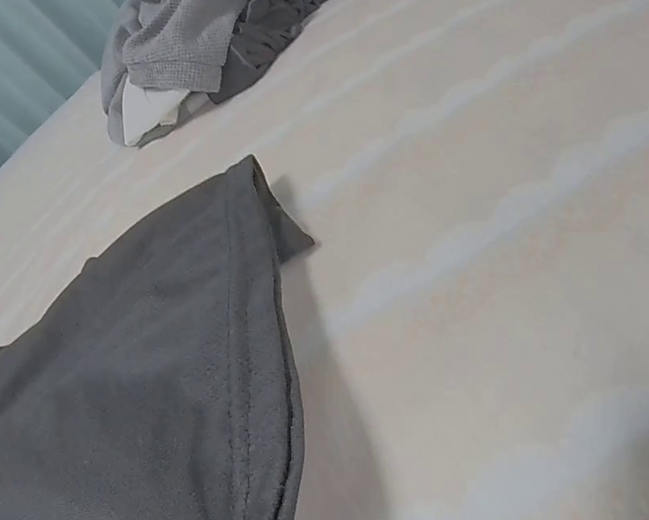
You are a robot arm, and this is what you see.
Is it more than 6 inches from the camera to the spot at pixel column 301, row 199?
Yes.
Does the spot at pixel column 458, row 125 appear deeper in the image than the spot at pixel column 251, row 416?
Yes.
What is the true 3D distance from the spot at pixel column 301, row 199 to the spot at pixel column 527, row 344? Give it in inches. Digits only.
4.8
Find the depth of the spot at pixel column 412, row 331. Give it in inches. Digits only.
5.2
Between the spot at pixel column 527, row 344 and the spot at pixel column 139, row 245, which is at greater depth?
spot at pixel column 139, row 245
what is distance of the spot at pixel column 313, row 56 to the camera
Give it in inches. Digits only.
12.6
